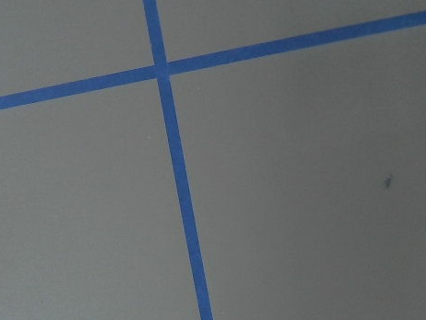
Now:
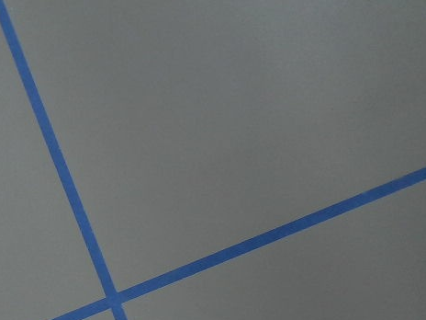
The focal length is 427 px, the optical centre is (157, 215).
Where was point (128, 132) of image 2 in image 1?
out of view
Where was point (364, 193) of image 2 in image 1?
out of view
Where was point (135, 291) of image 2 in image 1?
[187, 65]
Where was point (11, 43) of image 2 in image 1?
out of view
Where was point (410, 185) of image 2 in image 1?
out of view
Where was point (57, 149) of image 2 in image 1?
out of view
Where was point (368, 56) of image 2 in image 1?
out of view
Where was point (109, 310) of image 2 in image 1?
[155, 80]
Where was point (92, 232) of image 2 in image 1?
out of view
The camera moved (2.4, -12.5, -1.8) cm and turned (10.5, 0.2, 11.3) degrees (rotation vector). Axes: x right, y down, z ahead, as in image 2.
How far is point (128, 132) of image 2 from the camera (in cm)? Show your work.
Same point in image 1: out of view, so can't triangulate
Depth ~ 38.0 cm
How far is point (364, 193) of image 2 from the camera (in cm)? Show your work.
Same point in image 1: out of view, so can't triangulate
Depth ~ 36.9 cm
